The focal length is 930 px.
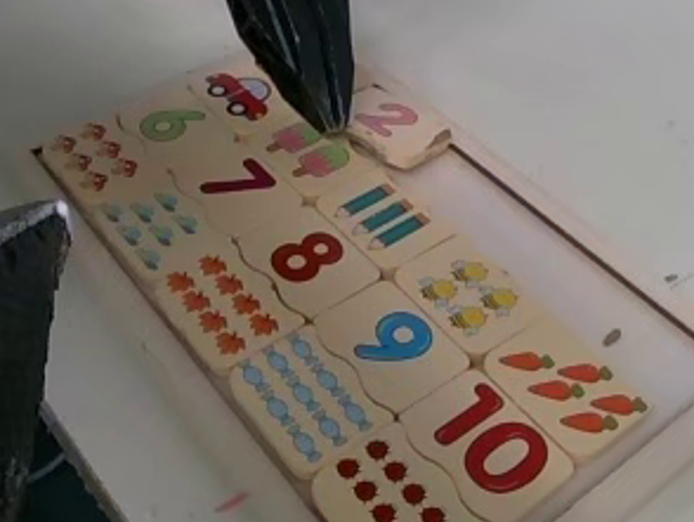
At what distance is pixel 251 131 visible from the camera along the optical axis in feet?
0.961

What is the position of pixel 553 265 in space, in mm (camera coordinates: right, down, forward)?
(58, 1, 265)

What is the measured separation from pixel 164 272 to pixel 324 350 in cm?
5.1

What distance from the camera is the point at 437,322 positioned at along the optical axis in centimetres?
24.5

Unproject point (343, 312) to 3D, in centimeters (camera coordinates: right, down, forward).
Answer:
(-0.1, 1.3, 24.5)

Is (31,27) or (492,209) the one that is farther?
(31,27)

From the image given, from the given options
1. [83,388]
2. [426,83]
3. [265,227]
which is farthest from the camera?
[426,83]

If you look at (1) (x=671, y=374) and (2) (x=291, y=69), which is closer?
(1) (x=671, y=374)

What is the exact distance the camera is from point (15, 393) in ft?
0.283

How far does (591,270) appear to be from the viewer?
0.868ft

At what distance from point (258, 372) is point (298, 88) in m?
0.092

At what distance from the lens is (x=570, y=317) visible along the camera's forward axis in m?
0.252

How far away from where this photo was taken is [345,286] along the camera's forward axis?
0.824ft

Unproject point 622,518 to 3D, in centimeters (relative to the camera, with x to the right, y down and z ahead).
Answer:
(6.1, 5.7, 21.3)

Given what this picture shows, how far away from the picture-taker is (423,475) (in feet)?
0.704

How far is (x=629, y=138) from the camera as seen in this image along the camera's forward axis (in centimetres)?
30.8

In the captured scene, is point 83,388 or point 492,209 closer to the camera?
point 83,388

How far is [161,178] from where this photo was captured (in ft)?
0.908

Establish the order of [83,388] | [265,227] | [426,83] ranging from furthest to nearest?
[426,83]
[265,227]
[83,388]

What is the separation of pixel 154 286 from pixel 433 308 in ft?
0.245

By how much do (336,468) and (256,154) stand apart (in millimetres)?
110

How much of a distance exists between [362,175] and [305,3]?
0.180ft

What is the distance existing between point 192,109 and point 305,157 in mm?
44
